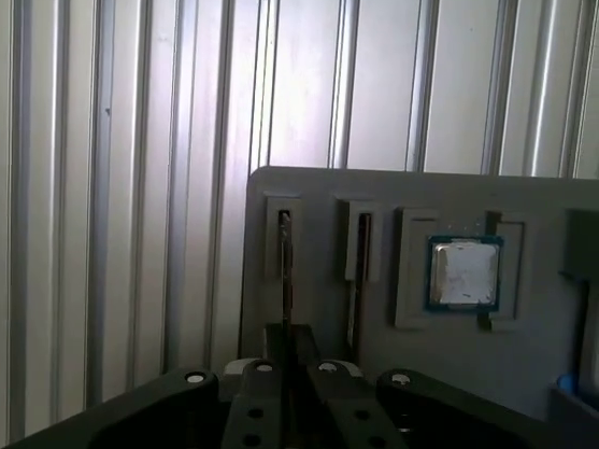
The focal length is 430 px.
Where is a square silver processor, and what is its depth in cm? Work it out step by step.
Pixel: (464, 264)
Endpoints: (431, 271), (497, 274)
Apparent span = sqrt((497 - 431)^2 + (274 - 271)^2) = 66 px
True span: about 3.2 cm
Distance = focal length * true span / apparent span = 430 * 3.2 / 66 = 20.8 cm
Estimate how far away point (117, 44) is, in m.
0.20
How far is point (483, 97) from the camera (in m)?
0.21
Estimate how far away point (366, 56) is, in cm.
20.8
